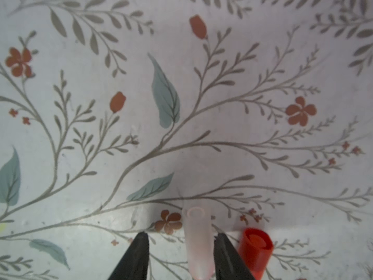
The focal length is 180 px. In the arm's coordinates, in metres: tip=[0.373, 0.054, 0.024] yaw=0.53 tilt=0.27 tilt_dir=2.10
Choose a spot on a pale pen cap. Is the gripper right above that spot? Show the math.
Pale pen cap: at (198, 246)
Spot straight below the gripper: (179, 230)
Gap right in the picture ≈ 0.011 m
Gap up in the picture ≈ -0.005 m
Picture right, in the arm's axes = (cos(yaw), sin(yaw)) = (cos(0.53), sin(0.53)) = (0.863, 0.506)
Picture up, in the arm's axes = (-sin(yaw), cos(yaw)) = (-0.506, 0.863)
Move = gap right × picture right + gap up × picture up = 0.011 × (0.863, 0.506) + (-0.005) × (-0.506, 0.863) = (0.012, 0.001) m
Target = tip + move = (0.373, 0.054) + (0.012, 0.001) = (0.385, 0.055) m
Length of the move = √(0.012² + 0.001²) = 0.012 m
Lined up (within 0.02 m)? 0.012 < 0.02, so yes
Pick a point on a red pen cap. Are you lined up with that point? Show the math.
Red pen cap: at (255, 251)
Spot straight below the gripper: (179, 230)
Gap right in the picture ≈ 0.040 m
Gap up in the picture ≈ -0.003 m
Picture right, in the arm's axes = (cos(yaw), sin(yaw)) = (cos(0.53), sin(0.53)) = (0.863, 0.506)
Picture up, in the arm's axes = (-sin(yaw), cos(yaw)) = (-0.506, 0.863)
Move = gap right × picture right + gap up × picture up = 0.040 × (0.863, 0.506) + (-0.003) × (-0.506, 0.863) = (0.036, 0.018) m
Target = tip + move = (0.373, 0.054) + (0.036, 0.018) = (0.409, 0.072) m
Length of the move = √(0.036² + 0.018²) = 0.040 m
Lined up (within 0.02 m)? 0.040 ≥ 0.02, so no
